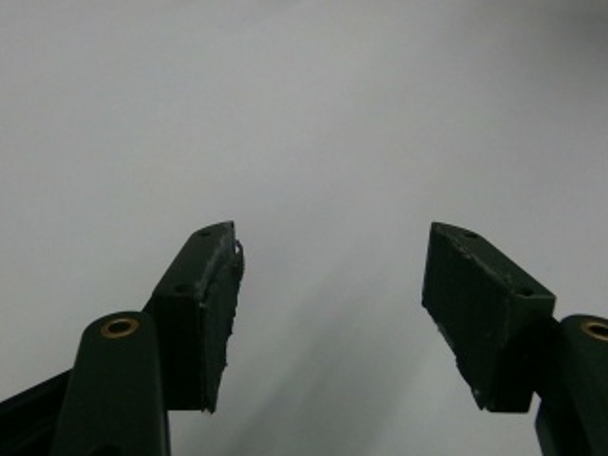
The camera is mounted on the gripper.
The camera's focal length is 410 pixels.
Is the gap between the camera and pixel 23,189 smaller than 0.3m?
Yes

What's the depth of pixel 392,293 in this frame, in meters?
0.184m

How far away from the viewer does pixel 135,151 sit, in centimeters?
21.9cm

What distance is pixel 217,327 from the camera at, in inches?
3.2in

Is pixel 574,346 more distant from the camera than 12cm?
No

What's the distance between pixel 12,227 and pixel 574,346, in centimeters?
21.5cm

